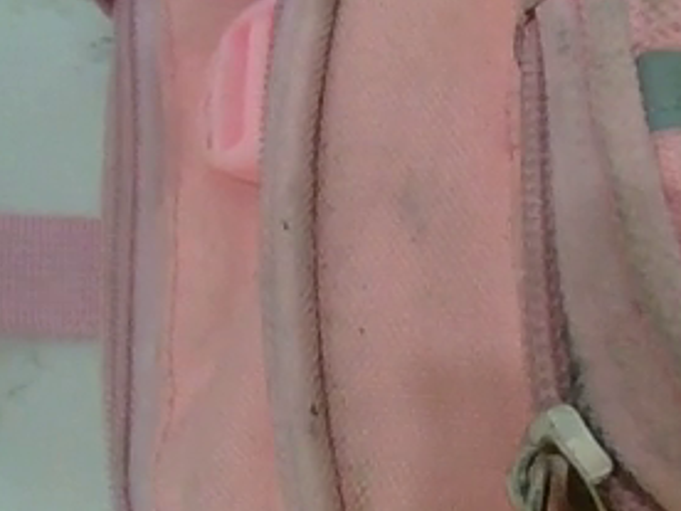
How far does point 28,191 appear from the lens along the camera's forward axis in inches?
8.45

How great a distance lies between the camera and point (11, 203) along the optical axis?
213 millimetres

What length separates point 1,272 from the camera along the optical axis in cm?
20.9

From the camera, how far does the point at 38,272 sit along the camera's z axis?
0.689 ft
